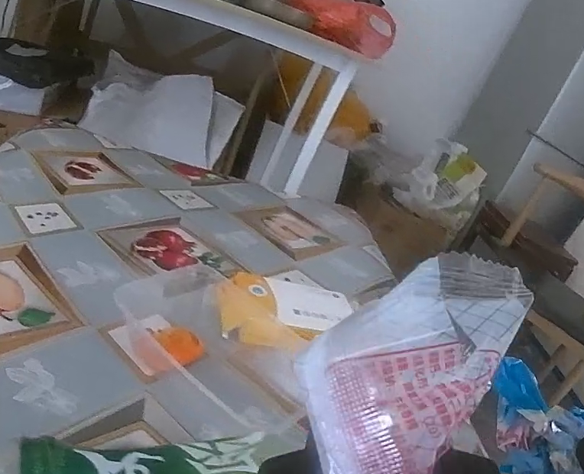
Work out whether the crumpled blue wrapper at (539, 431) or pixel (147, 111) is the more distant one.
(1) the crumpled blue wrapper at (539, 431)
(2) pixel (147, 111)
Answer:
2
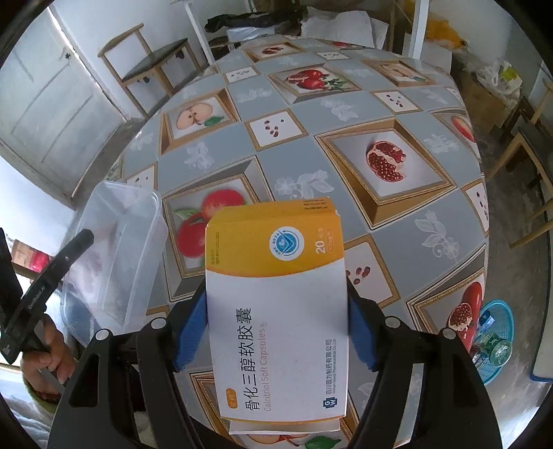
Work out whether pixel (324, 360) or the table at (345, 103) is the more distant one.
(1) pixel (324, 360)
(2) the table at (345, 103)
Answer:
2
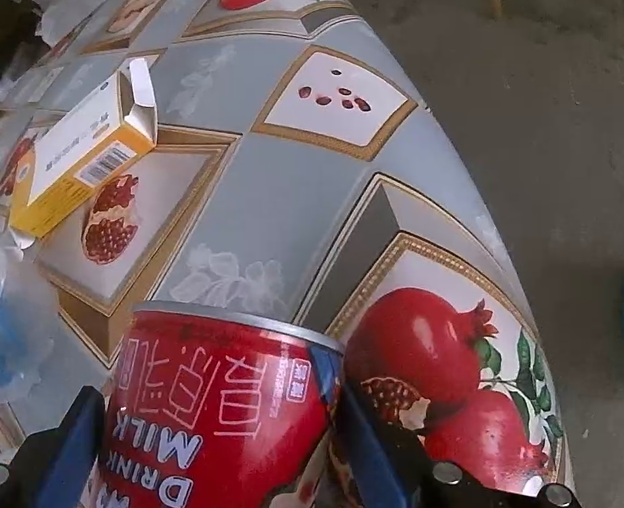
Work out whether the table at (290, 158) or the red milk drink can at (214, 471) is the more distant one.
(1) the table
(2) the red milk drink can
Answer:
1
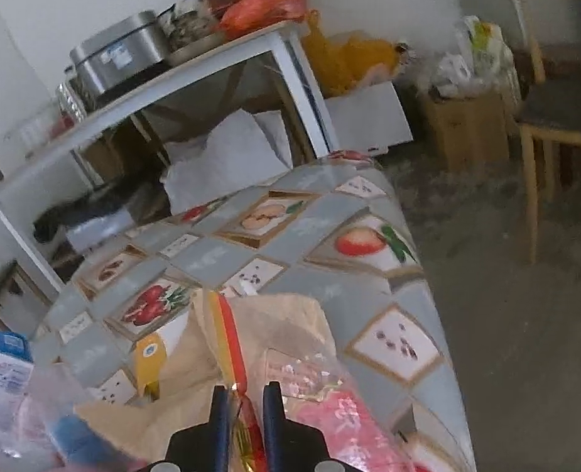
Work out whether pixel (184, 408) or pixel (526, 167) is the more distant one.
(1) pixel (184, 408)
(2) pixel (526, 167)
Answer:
2
